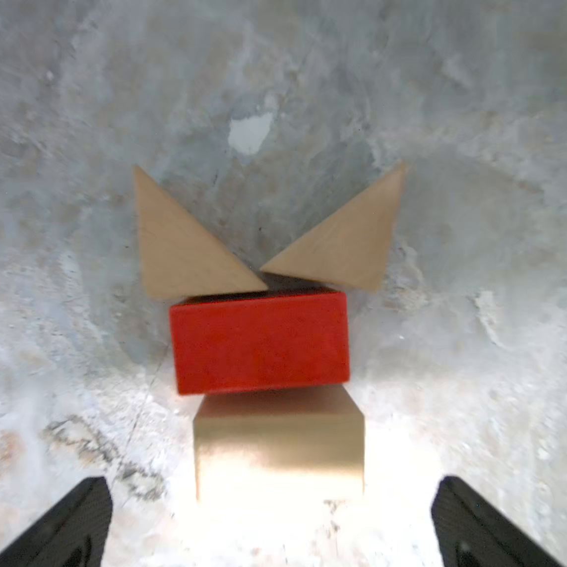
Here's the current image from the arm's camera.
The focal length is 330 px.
What gripper opening do I need for the red block near <259, 339> (cm)? Roughly is fine.
3 cm
How big is the red block near <259, 339> along its longest side (cm)? Roughly is fine.
6 cm
how far away is the tan block near <277, 443> from the camera in this shot
(in cm) Roughly is fine.
12 cm
